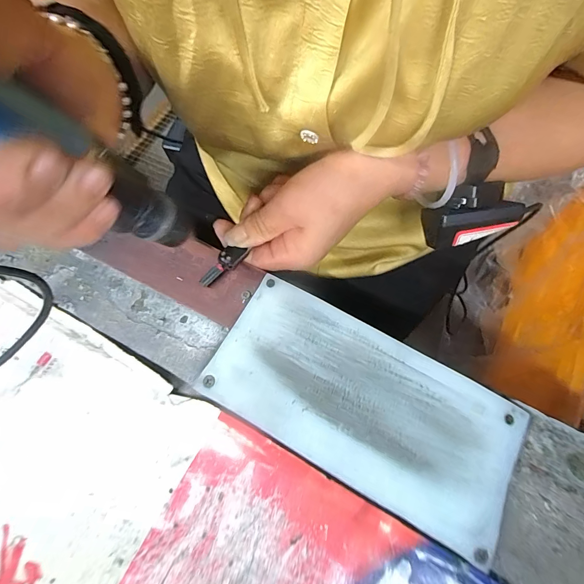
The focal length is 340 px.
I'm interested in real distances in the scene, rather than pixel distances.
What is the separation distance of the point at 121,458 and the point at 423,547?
0.620ft

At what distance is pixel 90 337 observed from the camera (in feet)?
0.84

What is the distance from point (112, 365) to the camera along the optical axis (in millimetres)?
248

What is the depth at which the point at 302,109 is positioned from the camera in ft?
0.66

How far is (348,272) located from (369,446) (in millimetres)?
190

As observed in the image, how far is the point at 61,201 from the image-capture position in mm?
129

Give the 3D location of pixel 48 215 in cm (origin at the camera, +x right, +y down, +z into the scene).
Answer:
(-8.6, -2.7, 12.8)

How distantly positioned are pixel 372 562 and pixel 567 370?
0.32 m

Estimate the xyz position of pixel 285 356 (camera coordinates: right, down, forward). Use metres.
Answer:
(-0.003, 0.044, 0.234)

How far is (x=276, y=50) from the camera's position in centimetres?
18.8

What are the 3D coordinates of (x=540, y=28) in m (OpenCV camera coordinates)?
(0.108, -0.114, 0.141)

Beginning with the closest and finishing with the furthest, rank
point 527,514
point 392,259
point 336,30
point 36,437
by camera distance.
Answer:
point 336,30 < point 527,514 < point 36,437 < point 392,259

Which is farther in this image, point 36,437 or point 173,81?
point 36,437

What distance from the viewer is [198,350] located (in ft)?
0.82

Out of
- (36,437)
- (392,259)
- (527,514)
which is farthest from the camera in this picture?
(392,259)

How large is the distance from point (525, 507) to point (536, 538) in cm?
1.6

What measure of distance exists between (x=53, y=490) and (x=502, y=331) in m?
0.65

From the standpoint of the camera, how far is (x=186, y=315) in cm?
25.9

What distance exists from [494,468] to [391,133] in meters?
0.21

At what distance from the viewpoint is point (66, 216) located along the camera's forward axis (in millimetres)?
132

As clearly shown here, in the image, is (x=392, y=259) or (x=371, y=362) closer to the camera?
(x=371, y=362)

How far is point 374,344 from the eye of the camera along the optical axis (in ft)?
0.76
